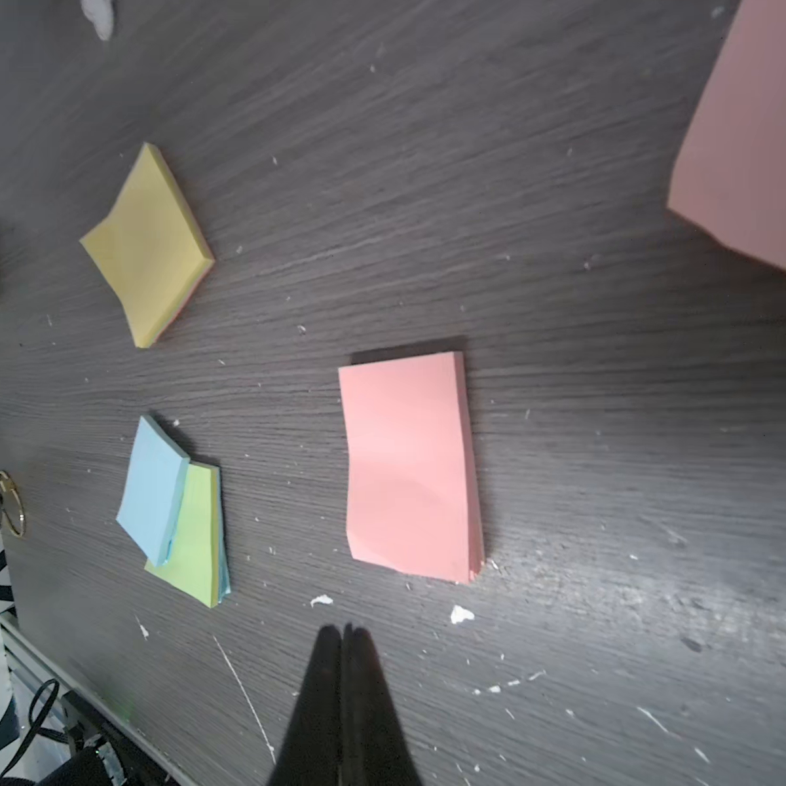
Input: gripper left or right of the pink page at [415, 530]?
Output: left
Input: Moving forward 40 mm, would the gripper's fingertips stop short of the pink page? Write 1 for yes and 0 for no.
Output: 1
